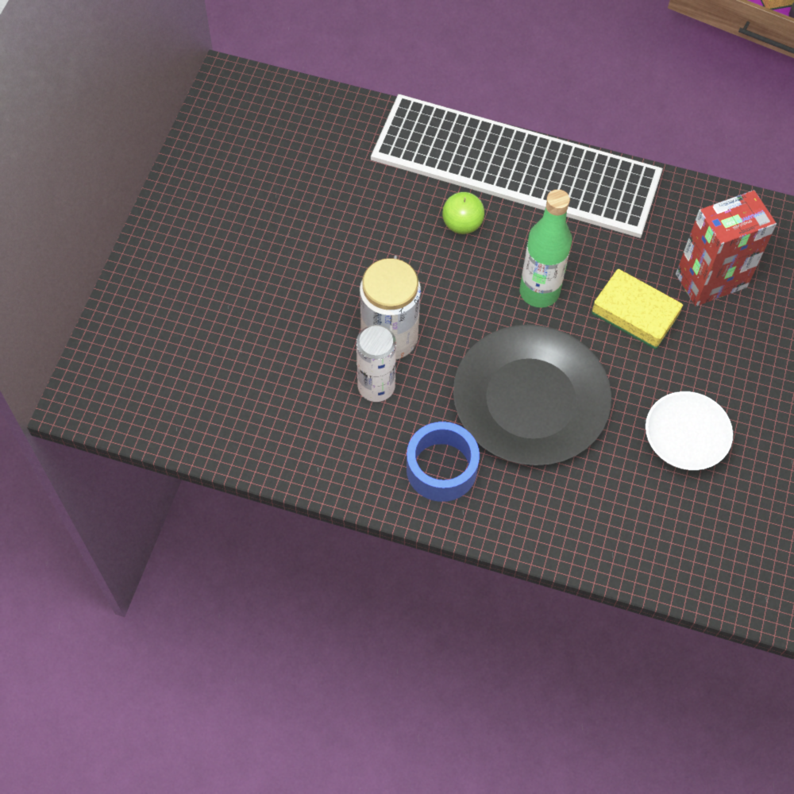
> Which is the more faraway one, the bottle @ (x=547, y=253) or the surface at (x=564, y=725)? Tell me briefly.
The surface at (x=564, y=725) lies farther out.
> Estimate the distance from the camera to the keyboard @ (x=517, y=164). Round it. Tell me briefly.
Roughly 2.1 m.
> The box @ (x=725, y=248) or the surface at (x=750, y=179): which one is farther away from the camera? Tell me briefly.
The surface at (x=750, y=179).
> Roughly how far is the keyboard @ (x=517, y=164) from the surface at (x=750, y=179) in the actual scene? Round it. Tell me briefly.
Approximately 1.2 m.
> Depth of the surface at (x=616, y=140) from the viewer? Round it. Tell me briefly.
3.2 m.
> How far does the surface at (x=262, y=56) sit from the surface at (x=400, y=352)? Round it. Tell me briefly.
Somewhere around 1.6 m.
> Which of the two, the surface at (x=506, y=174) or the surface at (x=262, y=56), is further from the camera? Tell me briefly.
the surface at (x=262, y=56)
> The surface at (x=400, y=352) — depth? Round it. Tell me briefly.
The surface at (x=400, y=352) sits about 1.9 m away.
